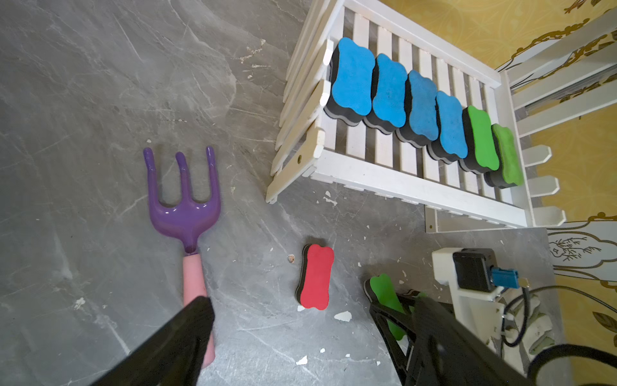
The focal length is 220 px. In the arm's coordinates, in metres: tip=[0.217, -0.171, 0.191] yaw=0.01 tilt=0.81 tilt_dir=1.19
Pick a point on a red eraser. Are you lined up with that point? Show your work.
Red eraser: pixel (311, 295)
Going straight down, the gripper lands at: (252, 271)
Offset right in the image: about 0.070 m
Offset up in the image: about -0.027 m
Image right, in the arm's axes = (cos(yaw), sin(yaw)) = (cos(0.01), sin(0.01)) = (1.000, 0.010)
Image up, in the arm's axes = (-sin(yaw), cos(yaw)) = (-0.010, 1.000)
Move = offset right * image right + offset up * image up = 0.070 * (1.000, 0.010) + (-0.027) * (-0.010, 1.000) = (0.070, -0.026) m
New position = tip + move = (0.217, -0.171) + (0.070, -0.026) = (0.287, -0.197) m
Distance to move = sqrt(0.070^2 + (-0.026)^2) = 0.075 m
Lined up (within 0.02 m)? 0.075 >= 0.02, so no
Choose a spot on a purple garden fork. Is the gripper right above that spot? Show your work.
Purple garden fork: pixel (183, 221)
Going straight down, the gripper lands at: (252, 271)
Offset right in the image: about -0.080 m
Offset up in the image: about 0.052 m
Image right, in the arm's axes = (cos(yaw), sin(yaw)) = (cos(0.01), sin(0.01)) = (1.000, 0.010)
Image up, in the arm's axes = (-sin(yaw), cos(yaw)) = (-0.010, 1.000)
Move = offset right * image right + offset up * image up = -0.080 * (1.000, 0.010) + 0.052 * (-0.010, 1.000) = (-0.081, 0.051) m
New position = tip + move = (0.217, -0.171) + (-0.081, 0.051) = (0.136, -0.120) m
Distance to move = sqrt((-0.081)^2 + 0.051^2) = 0.096 m
Lined up (within 0.02 m)? 0.096 >= 0.02, so no
